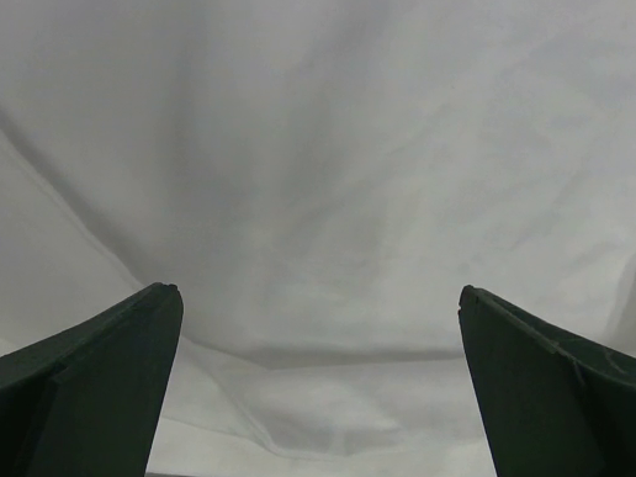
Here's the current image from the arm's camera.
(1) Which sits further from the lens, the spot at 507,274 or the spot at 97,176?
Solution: The spot at 507,274
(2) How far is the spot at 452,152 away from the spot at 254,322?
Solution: 11.5 centimeters
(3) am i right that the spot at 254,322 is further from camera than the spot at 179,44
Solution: Yep
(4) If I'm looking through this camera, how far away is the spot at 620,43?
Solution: 22.9 centimeters
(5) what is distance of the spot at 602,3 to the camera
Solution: 22.1 centimeters
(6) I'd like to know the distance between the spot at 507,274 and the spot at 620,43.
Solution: 12.5 centimeters
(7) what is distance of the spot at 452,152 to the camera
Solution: 21.5 centimeters
